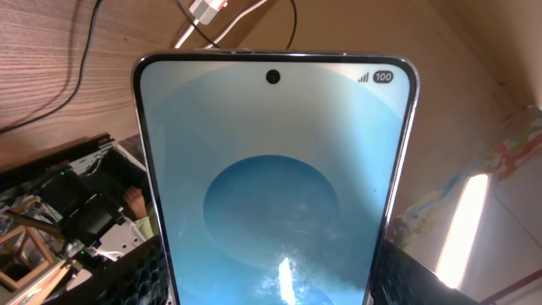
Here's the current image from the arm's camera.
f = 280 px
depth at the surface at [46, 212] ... 0.452 m.
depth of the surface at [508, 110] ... 0.814 m.
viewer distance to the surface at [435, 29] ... 0.763 m.
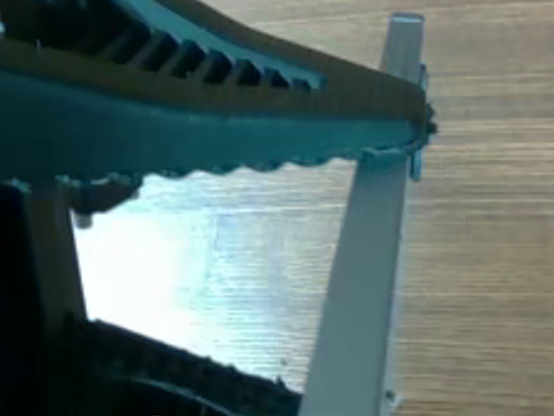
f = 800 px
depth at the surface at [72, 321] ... 0.189 m.
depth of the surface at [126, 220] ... 0.447 m.
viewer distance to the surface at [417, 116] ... 0.118 m.
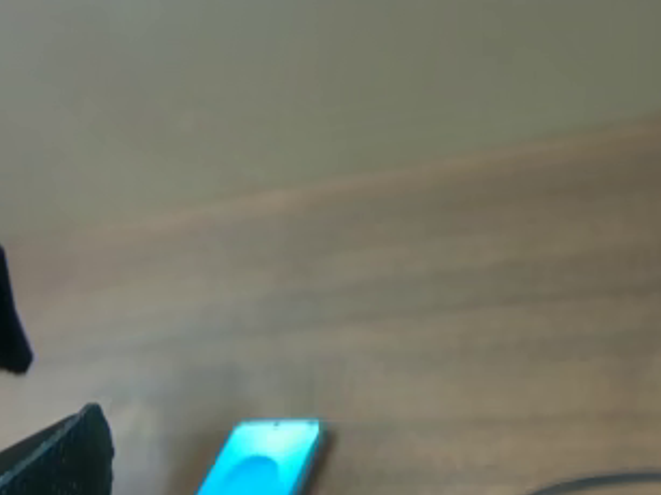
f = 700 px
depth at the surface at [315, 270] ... 0.602 m.
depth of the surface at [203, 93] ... 0.725 m.
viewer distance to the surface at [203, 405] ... 0.514 m.
